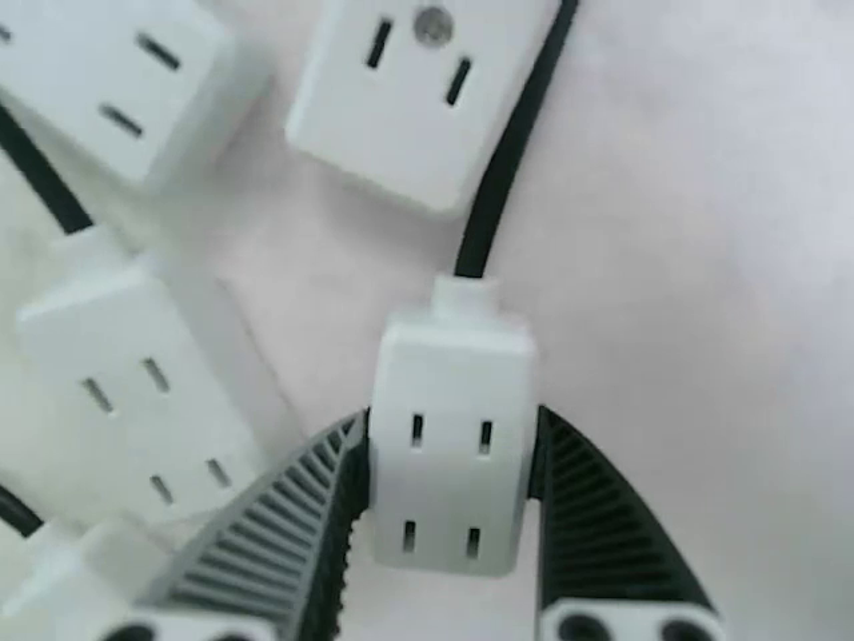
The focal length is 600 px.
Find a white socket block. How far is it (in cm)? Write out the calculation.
Pixel: (453, 374)
Opposite edges: (436, 571), (469, 279)
Size in pixels = sqrt((469 - 436)^2 + (571 - 279)^2) = 294 px
Real size: about 5.3 cm
Distance from the camera = focal length * real size / size in pixels = 600 * 5.3 / 294 = 10.8 cm
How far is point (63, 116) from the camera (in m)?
0.092
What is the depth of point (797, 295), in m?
0.116
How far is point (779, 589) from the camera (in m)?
0.138
